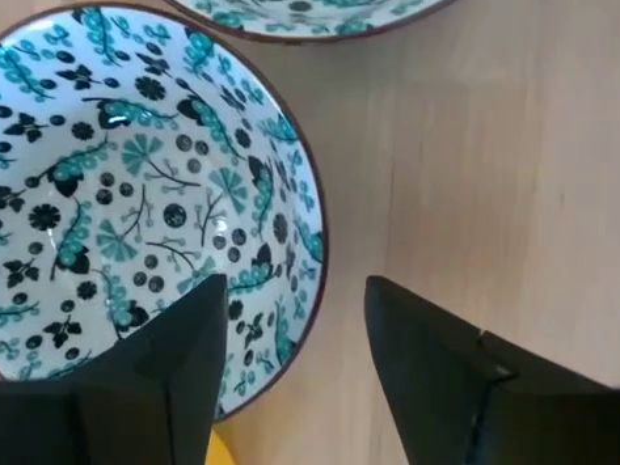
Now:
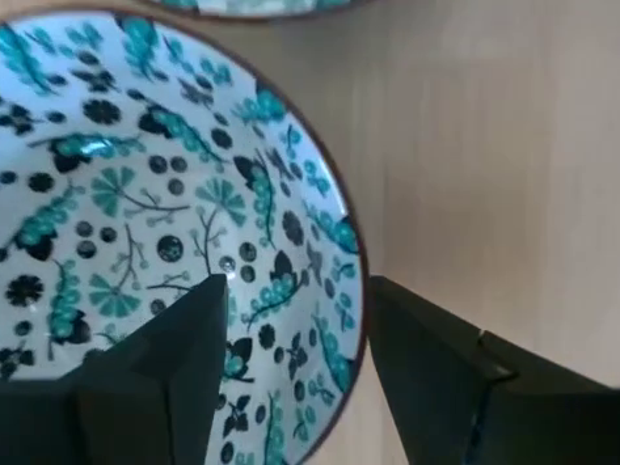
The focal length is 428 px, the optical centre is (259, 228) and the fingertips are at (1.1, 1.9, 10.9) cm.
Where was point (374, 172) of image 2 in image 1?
[382, 174]
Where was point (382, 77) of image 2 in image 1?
[394, 91]
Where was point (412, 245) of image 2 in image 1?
[411, 243]
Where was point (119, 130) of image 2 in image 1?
[160, 106]
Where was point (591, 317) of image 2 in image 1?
[568, 316]
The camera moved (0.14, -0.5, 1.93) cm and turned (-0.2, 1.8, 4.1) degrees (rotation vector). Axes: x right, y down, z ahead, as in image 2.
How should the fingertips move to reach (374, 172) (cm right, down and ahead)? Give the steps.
Same point in image 1: (382, 174)
Lens distortion: small
Without the rotation = (382, 174) rotated by (0.2, -1.8, -4.1) degrees = (363, 165)
Shift in x = 363 - 374 = -11 px
Pixels from centre = 363 - 259 = 104 px
Depth = (focal length * move right - pixels from centre * move ahead) / shift = (428 * 0.14 - 104 * 1.93) / (-11) = (59.92 - 200.72) / (-11) = -140.8 / (-11) = 12.8 cm
Right of the camera = (x - centre x) * depth / focal length = (374 - 259) * 12.8 / 428 = 3.4 cm
Down from the camera = (y - centre y) * depth / focal length = (172 - 228) * 12.8 / 428 = -1.7 cm
Offset = (right, down, depth) - fingertips = (3.4, -1.7, 12.8) - (1.1, 1.9, 10.9) = (2.3, -3.6, 1.9) cm
Between the fingers? no
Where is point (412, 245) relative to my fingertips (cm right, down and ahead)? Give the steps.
Same point in image 1: (411, 243)
Lens distortion: small
Without the rotation = (411, 243) rotated by (0.2, -1.8, -4.1) degrees = (397, 231)
Shift in x = 397 - 412 = -15 px
Pixels from centre = 397 - 259 = 138 px
Depth = (focal length * move right - pixels from centre * move ahead) / shift = (428 * 0.14 - 138 * 1.93) / (-15) = (59.92 - 266.34) / (-15) = -206.42 / (-15) = 13.8 cm
Right of the camera = (x - centre x) * depth / focal length = (412 - 259) * 13.8 / 428 = 4.9 cm
Down from the camera = (y - centre y) * depth / focal length = (245 - 228) * 13.8 / 428 = 0.5 cm
Offset = (right, down, depth) - fingertips = (4.9, 0.5, 13.8) - (1.1, 1.9, 10.9) = (3.8, -1.4, 2.9) cm
Between the fingers? no
